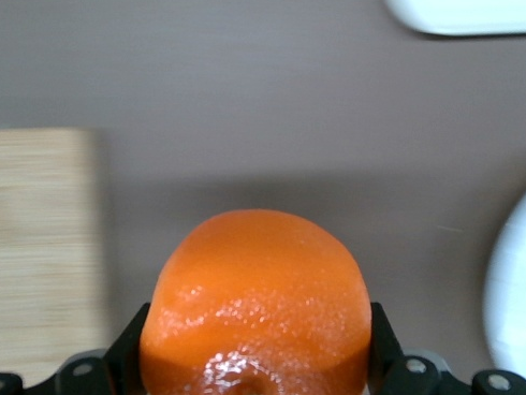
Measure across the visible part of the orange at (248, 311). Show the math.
True span: about 6.6 cm
Opposite edges: (149, 311), (369, 311)
Span in pixels = 369 - 149 = 220 px
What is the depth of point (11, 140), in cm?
25.2
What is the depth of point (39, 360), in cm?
26.8
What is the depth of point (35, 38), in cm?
25.9
